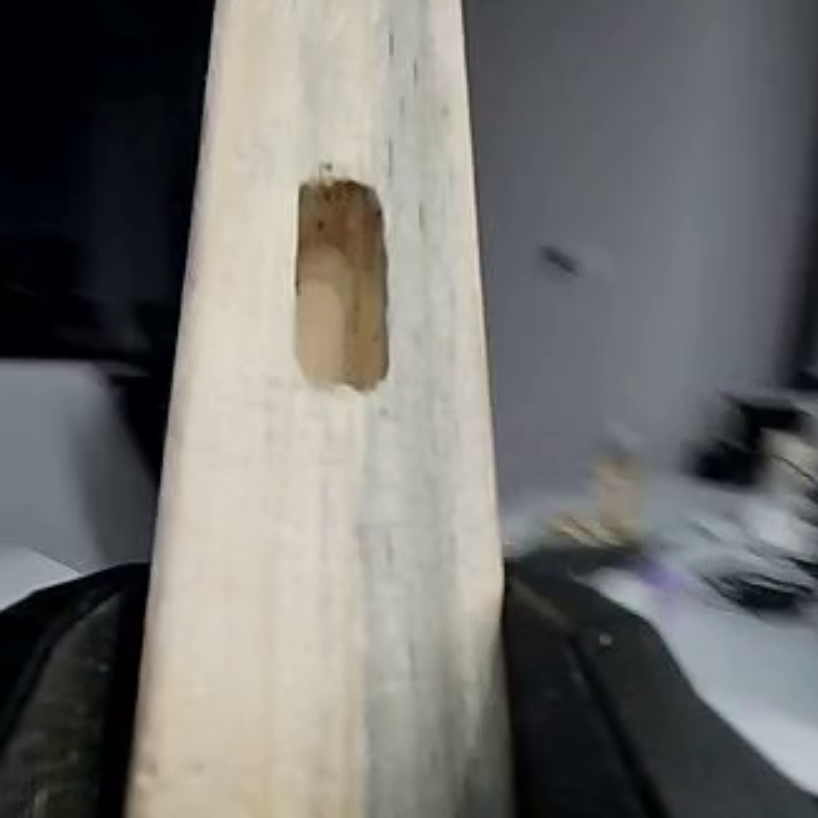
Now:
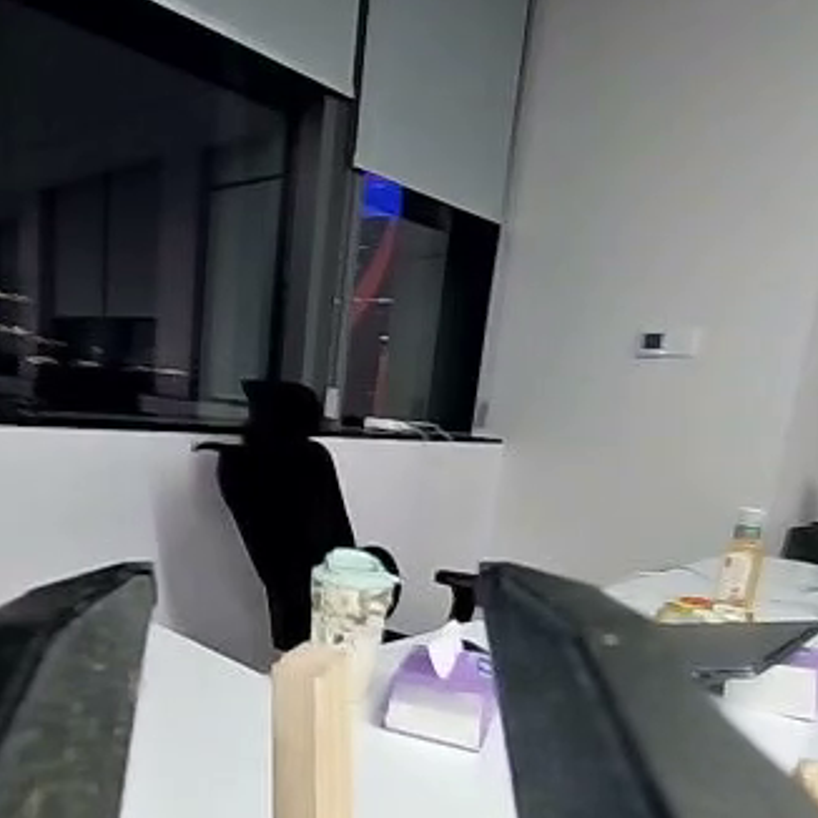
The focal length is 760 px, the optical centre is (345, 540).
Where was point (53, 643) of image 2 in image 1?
on the gripper
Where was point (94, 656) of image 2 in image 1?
on the gripper
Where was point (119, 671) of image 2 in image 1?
on the gripper
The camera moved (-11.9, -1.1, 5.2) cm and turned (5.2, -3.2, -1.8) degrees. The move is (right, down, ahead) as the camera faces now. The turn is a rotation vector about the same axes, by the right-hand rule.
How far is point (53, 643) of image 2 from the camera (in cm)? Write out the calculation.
In image 1: it moves with the camera, so can't triangulate
Depth ~ 7.2 cm
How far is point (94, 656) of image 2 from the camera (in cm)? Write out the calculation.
In image 1: it moves with the camera, so can't triangulate
Depth ~ 8.1 cm
